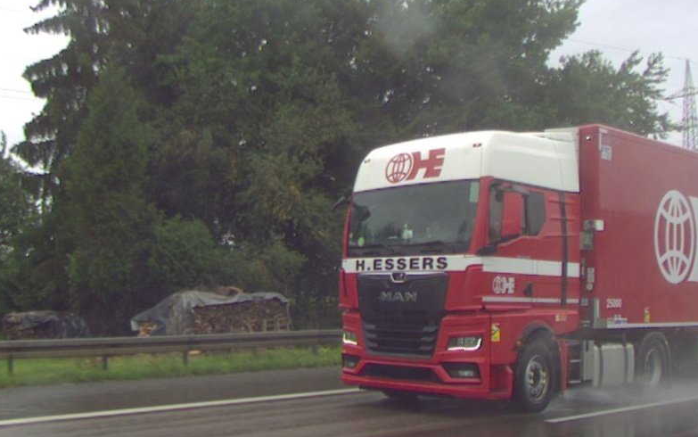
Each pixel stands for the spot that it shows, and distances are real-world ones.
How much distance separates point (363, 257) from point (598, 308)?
3594 millimetres

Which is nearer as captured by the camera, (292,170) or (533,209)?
(533,209)

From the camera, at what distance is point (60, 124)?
3615 cm

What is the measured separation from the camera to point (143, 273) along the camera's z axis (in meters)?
31.1

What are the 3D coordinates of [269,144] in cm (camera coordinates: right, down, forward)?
(-306, -272, 3389)

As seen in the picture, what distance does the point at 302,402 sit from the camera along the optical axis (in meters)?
12.6

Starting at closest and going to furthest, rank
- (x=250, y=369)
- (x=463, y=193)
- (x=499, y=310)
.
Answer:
1. (x=499, y=310)
2. (x=463, y=193)
3. (x=250, y=369)

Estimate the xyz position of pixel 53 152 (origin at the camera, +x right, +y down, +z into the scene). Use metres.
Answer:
(-12.85, -2.83, 37.43)

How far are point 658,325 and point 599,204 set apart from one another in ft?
11.7

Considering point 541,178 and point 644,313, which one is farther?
point 644,313

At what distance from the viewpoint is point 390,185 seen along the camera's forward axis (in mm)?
13191

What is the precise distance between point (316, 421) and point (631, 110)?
30.3 meters

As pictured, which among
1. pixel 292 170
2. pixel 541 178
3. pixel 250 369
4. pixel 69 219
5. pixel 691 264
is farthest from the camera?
pixel 69 219

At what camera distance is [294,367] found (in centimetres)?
1849

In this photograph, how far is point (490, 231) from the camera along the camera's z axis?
38.9ft

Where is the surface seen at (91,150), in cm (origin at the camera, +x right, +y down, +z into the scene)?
(-919, -238, 3099)

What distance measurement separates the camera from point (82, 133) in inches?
1199

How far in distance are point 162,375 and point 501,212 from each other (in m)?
7.52

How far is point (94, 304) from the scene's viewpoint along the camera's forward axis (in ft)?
120

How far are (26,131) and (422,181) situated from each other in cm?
2765

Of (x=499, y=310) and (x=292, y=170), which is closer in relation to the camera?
(x=499, y=310)

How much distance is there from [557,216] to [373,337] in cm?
298

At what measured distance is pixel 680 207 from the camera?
1562cm
